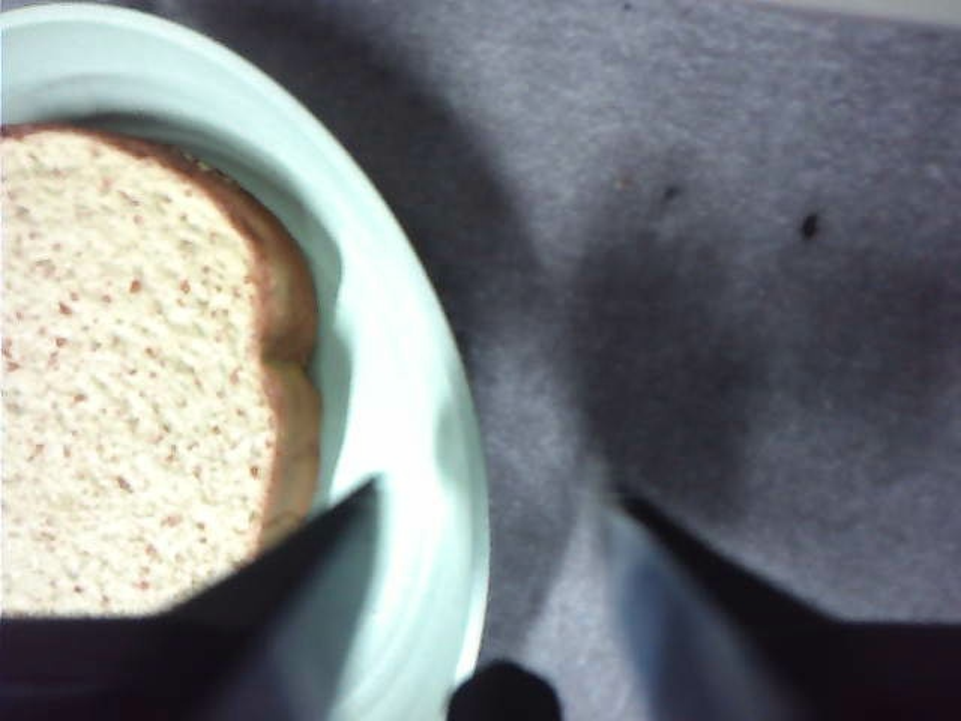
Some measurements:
Check the distance from my fingertips to the bread at pixel (122, 377). Round it.
Approximately 0.09 meters.
